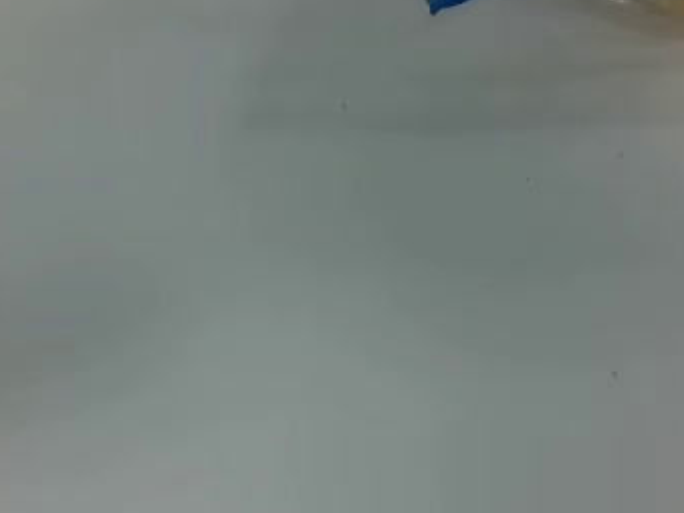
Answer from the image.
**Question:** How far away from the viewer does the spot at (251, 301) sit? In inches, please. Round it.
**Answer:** 17 inches

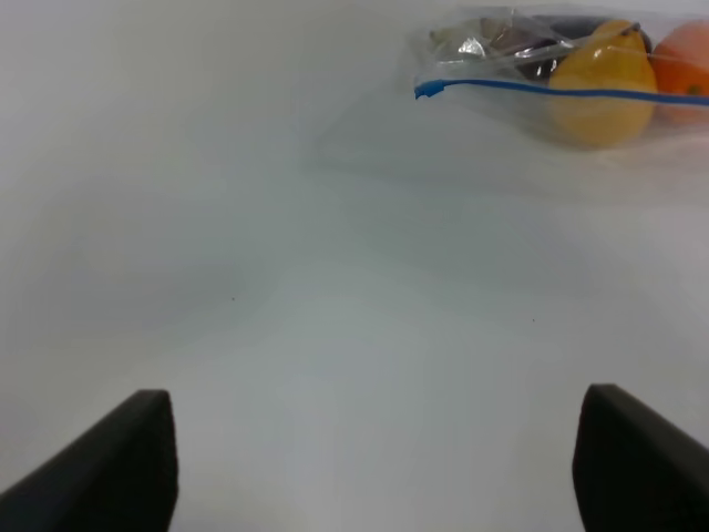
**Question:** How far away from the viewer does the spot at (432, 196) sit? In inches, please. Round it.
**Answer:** 19 inches

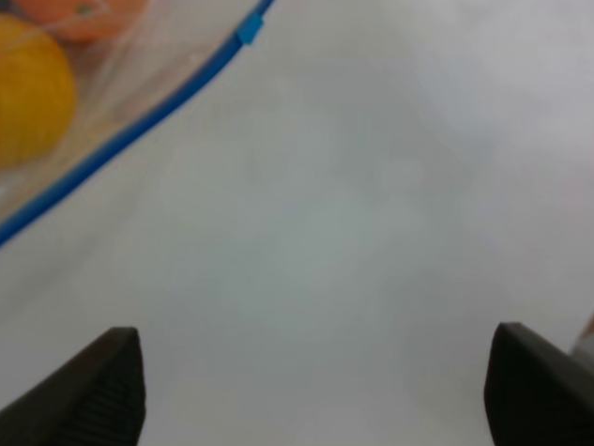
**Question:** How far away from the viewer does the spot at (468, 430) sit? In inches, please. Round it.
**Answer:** 11 inches

